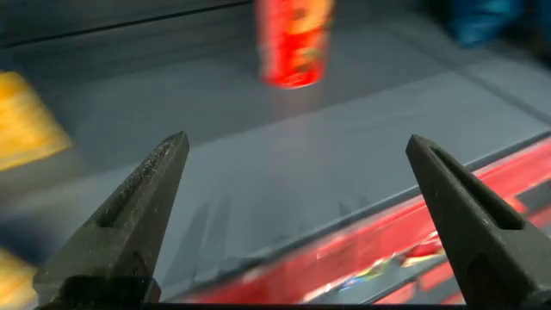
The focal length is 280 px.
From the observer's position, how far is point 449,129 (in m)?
0.241

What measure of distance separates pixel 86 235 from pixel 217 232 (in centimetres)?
10.5

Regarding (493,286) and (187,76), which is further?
(187,76)

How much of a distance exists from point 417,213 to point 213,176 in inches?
5.72

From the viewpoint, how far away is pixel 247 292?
0.515 feet

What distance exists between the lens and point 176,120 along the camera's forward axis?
0.817 ft

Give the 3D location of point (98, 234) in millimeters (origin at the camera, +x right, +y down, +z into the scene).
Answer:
(-47, 20, 74)

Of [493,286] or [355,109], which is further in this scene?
[355,109]

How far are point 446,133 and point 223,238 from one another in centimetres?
20.2

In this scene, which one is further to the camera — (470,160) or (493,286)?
(470,160)

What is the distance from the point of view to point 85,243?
0.071 metres

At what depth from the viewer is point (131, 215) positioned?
0.080m

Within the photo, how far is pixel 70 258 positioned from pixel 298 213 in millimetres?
133

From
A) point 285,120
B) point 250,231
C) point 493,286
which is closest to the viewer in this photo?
point 493,286

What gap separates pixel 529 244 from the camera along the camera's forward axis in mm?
72

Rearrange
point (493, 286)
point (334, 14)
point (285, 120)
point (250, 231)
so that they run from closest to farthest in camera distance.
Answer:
point (493, 286)
point (250, 231)
point (285, 120)
point (334, 14)

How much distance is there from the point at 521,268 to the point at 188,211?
16.5cm

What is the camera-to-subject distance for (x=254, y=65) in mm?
310

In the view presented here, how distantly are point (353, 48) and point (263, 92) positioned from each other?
0.453 ft

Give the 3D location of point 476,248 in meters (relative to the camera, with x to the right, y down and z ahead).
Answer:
(0.058, 0.026, 0.080)

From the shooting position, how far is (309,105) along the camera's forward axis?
26.0 cm

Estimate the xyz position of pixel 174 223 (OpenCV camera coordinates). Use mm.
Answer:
(-65, 42, 180)

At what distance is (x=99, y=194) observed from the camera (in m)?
0.195
